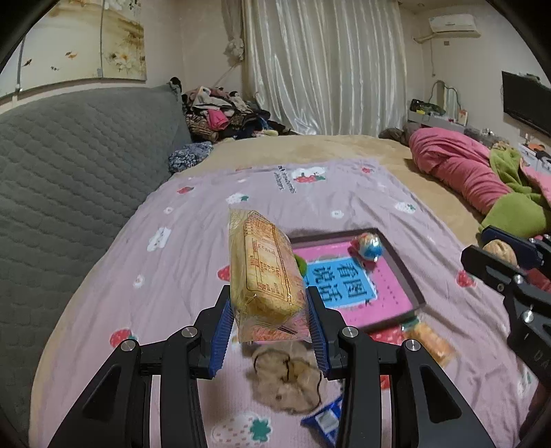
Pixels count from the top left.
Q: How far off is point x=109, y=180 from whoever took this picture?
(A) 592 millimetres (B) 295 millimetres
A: (A)
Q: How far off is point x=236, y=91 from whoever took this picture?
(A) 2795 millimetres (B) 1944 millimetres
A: (B)
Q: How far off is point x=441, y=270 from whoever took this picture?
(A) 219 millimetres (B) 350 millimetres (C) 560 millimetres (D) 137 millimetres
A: (B)
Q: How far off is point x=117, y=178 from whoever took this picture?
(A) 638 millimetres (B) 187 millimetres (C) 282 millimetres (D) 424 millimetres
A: (A)
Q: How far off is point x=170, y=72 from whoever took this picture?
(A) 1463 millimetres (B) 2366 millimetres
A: (A)
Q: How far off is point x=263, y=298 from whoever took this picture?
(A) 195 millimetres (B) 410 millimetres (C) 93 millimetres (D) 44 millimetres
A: (C)
